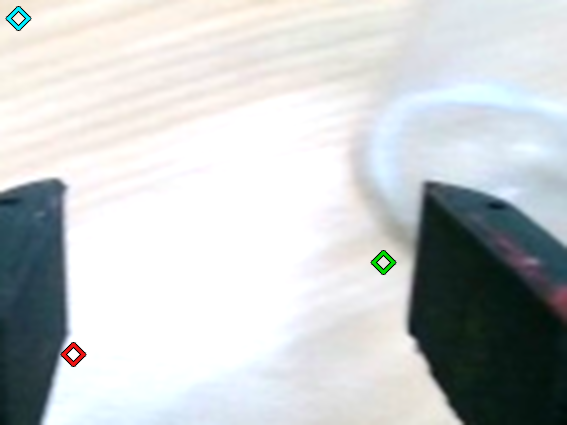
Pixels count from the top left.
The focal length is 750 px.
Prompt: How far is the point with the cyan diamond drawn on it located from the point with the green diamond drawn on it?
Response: Around 119 mm, point to point.

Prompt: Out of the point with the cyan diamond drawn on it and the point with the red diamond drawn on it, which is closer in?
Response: Should be the point with the red diamond drawn on it.

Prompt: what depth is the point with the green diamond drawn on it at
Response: It's 171 mm away.

